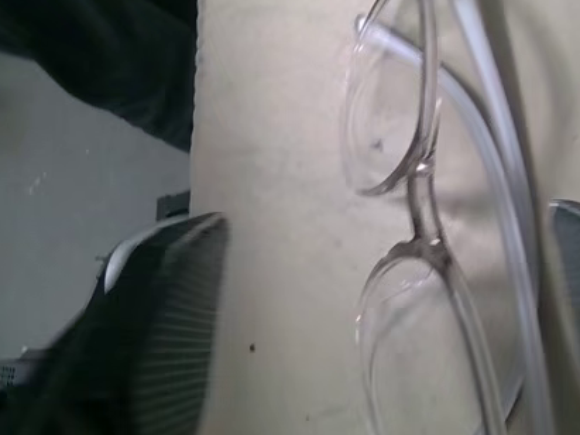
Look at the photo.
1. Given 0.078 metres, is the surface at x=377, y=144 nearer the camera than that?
No.
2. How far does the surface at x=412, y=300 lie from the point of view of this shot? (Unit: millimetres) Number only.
125
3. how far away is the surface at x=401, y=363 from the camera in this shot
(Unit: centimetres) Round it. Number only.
12
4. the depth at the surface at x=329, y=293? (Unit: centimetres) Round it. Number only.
14
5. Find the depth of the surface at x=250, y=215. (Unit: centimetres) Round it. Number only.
17
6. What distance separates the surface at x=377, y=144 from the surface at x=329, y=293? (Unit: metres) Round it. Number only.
0.04
